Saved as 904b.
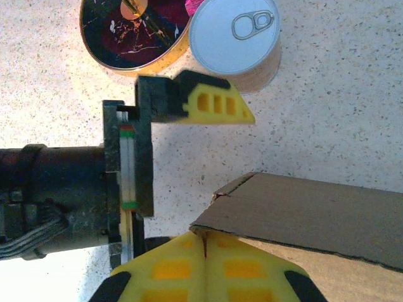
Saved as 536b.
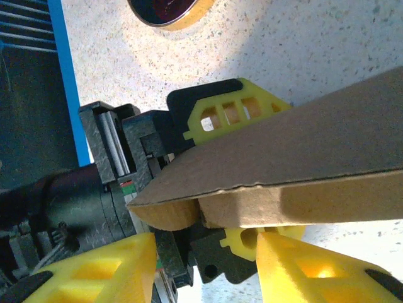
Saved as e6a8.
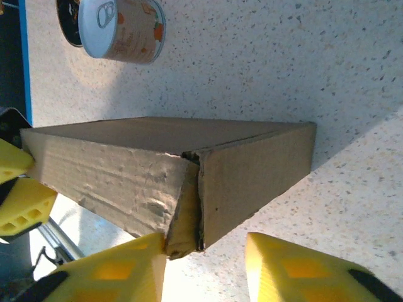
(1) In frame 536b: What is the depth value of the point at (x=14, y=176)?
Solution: ~0.444 metres
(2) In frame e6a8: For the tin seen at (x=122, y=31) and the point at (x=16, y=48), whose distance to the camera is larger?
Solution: the point at (x=16, y=48)
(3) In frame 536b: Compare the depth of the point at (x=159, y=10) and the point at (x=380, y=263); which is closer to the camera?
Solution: the point at (x=380, y=263)
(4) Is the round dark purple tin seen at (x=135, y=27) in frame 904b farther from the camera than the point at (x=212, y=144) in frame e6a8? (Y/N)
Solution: Y
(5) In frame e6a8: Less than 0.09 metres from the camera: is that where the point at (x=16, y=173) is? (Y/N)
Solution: N
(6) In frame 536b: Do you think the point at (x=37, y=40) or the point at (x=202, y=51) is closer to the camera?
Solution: the point at (x=202, y=51)
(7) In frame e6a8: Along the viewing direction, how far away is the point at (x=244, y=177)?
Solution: ~0.112 metres
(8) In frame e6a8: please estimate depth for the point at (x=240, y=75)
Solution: ~0.226 metres
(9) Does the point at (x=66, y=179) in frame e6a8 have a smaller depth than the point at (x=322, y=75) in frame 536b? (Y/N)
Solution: Y
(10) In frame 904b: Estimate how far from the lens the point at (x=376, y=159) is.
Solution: ~0.216 metres
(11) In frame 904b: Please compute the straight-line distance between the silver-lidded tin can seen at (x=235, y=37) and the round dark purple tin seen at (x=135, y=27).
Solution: ~0.137 metres
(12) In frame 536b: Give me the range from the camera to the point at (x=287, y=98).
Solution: ~0.220 metres
